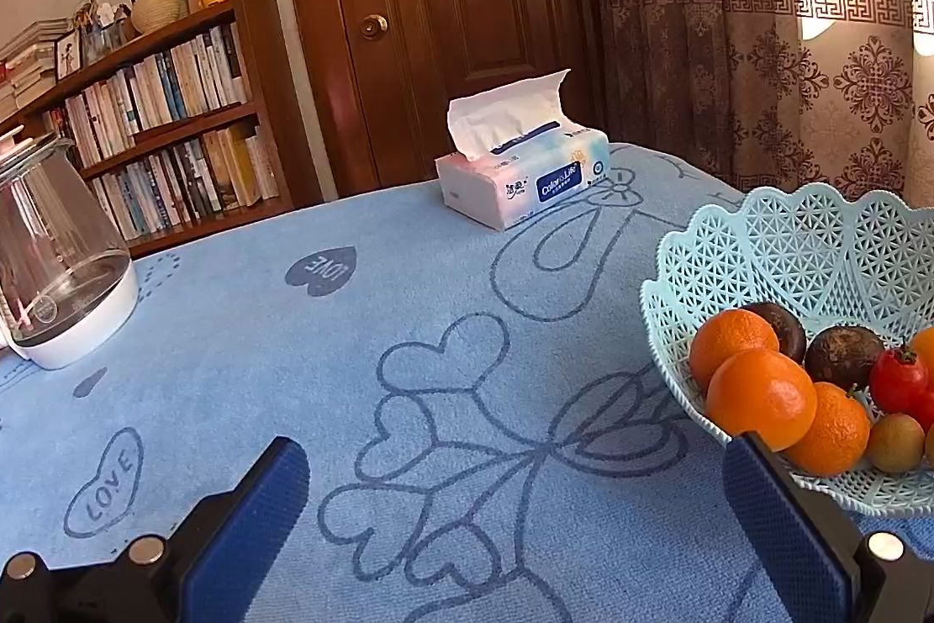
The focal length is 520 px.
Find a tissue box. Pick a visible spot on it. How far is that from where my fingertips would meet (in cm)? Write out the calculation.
Where the fingertips would meet: pixel (513, 426), depth ≈ 13.1 cm
Tissue box: pixel (525, 176), depth ≈ 39.7 cm
Forward = object depth − fingertip depth = 39.7 − 13.1 = 26.6 cm
Right of the fingertips ≈ 0.9 cm
Down from the fingertips ≈ -12.4 cm
Straight-line distance = √(forward² + right² + down²) = √(26.6² + 0.9² + (-12.4)²) = 29.4 cm
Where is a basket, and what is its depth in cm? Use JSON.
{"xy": [856, 240], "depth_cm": 26.0}
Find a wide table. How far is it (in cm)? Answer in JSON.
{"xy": [368, 409], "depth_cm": 25.2}
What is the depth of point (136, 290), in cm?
39.7
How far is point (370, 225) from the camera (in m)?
0.446
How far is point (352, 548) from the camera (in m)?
0.184
